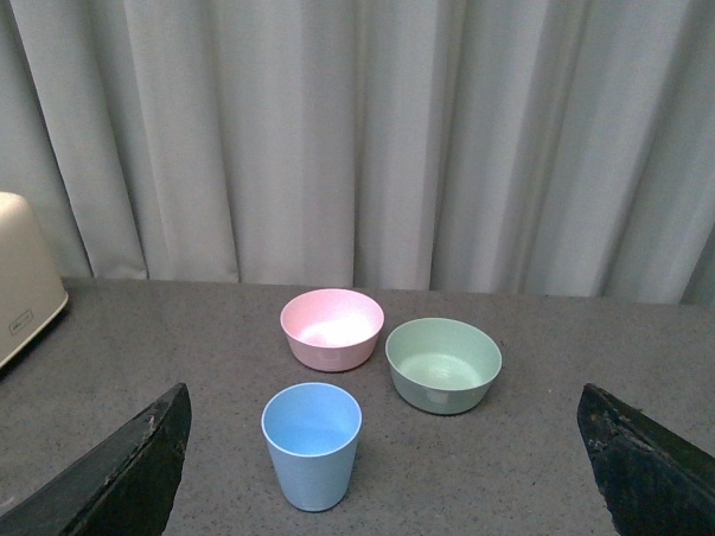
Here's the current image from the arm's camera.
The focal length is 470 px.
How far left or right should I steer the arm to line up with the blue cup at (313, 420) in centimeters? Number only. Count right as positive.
-2.9
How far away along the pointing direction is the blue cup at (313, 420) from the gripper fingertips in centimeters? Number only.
22.5
